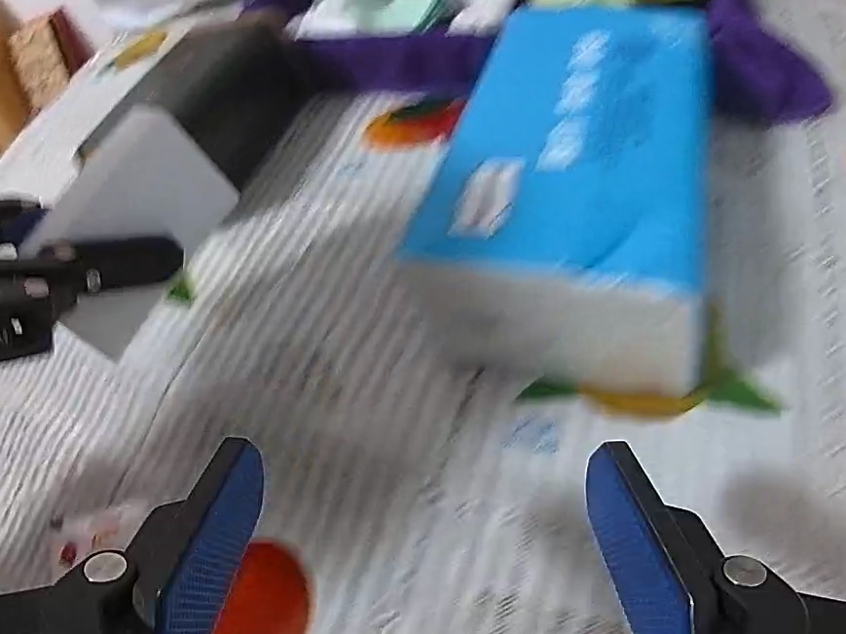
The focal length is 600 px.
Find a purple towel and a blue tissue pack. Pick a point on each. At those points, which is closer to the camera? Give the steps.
Purple towel: at (766, 83), depth ≈ 23.3 cm
Blue tissue pack: at (550, 254), depth ≈ 15.6 cm
Compare the depths: 15.6 < 23.3
Closer to the camera: blue tissue pack
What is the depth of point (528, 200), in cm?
16.7
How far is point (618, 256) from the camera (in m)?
0.151
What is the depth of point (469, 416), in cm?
19.4
